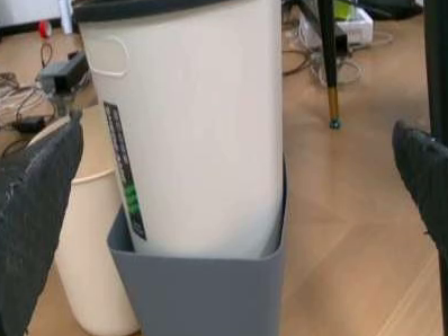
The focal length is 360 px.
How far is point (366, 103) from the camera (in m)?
1.137
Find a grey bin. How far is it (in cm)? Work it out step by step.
Position in the image: (203, 302)
Edges: (123, 282), (281, 278)
Size in the image = √((281 − 123)² + (282 − 278)²) = 158 px
Actual size ≈ 17.6 cm
Distance from the camera = focal length × actual size ÷ size in the image = 360 × 17.6 ÷ 158 = 40.1 cm
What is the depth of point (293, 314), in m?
0.600
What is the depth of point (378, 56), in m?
1.410
